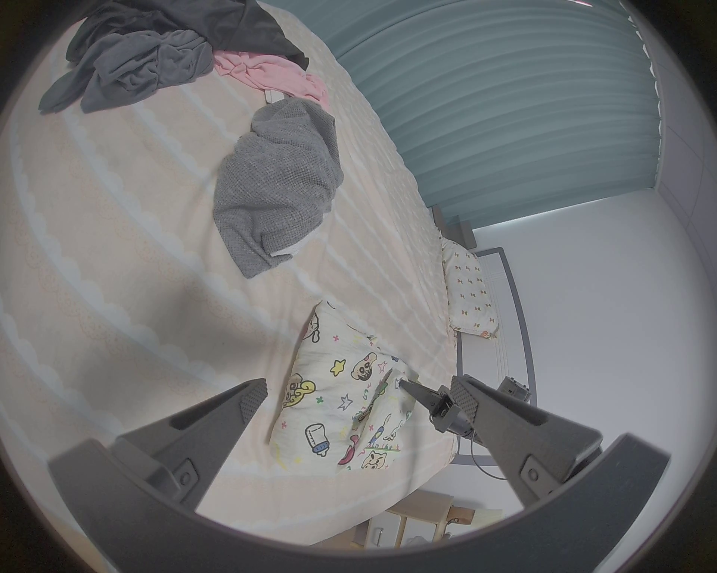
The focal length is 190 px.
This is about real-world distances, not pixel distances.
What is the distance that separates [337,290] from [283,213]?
0.508ft

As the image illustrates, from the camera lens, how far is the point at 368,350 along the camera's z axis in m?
0.262

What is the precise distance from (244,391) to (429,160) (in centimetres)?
158.4

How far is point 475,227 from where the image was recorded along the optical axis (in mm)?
1629

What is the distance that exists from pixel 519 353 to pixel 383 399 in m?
1.121

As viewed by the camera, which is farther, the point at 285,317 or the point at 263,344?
the point at 285,317

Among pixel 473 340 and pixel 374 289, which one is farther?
pixel 473 340

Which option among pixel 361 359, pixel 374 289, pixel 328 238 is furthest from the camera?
pixel 374 289

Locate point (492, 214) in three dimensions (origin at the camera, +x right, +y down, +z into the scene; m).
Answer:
(1.195, -0.641, 1.446)

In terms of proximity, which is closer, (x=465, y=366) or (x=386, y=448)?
(x=386, y=448)

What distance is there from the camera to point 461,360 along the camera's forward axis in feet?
3.583

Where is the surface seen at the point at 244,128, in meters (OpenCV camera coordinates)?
(-0.159, -0.221, 0.199)

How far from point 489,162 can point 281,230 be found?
1616 millimetres

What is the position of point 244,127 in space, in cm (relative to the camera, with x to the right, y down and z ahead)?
(-15.9, -22.4, 19.9)

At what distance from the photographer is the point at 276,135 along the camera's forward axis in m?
0.179

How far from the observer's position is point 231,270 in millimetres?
176

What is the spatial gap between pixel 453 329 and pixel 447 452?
0.646 m

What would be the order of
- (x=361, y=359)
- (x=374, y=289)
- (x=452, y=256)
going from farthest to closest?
1. (x=452, y=256)
2. (x=374, y=289)
3. (x=361, y=359)

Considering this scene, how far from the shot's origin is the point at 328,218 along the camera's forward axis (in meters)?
0.315

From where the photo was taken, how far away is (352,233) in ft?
1.221

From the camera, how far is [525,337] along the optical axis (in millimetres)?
907

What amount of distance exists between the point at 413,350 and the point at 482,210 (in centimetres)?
156.7

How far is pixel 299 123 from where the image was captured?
20.2 cm
